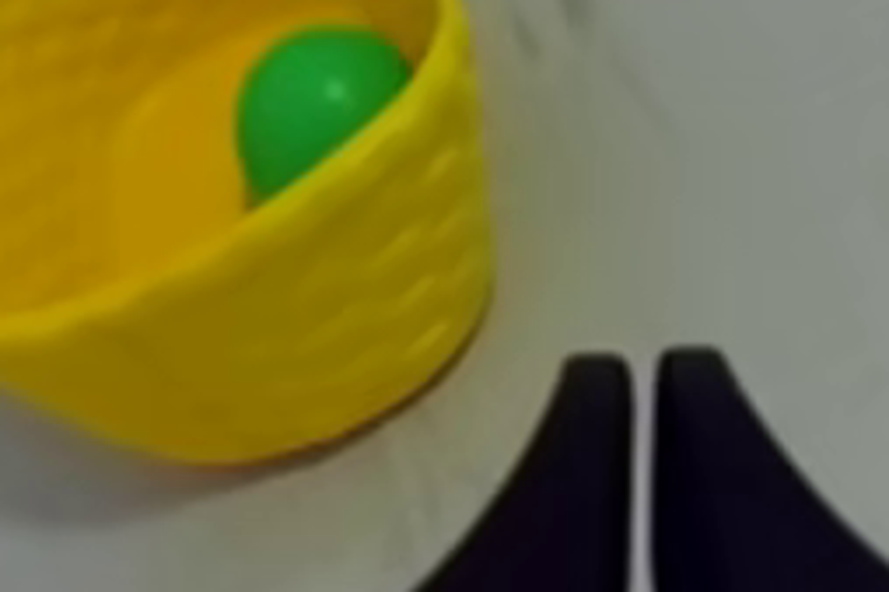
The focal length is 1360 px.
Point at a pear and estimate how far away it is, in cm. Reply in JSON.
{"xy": [313, 106], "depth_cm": 43.5}
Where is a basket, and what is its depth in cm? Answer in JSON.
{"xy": [148, 327], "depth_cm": 34.0}
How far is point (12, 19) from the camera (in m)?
0.473
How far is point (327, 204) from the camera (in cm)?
34.1
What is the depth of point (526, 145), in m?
0.493
